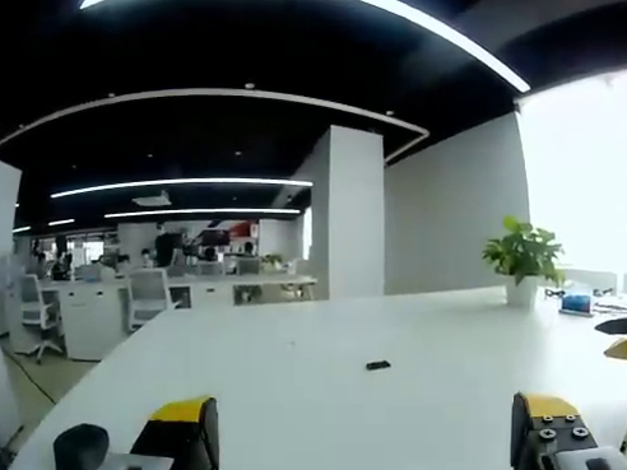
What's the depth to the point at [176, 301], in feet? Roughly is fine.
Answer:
8 feet.
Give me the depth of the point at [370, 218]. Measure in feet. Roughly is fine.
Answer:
12 feet.
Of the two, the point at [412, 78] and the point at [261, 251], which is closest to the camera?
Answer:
The point at [412, 78].
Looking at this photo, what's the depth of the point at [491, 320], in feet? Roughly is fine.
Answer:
2 feet.
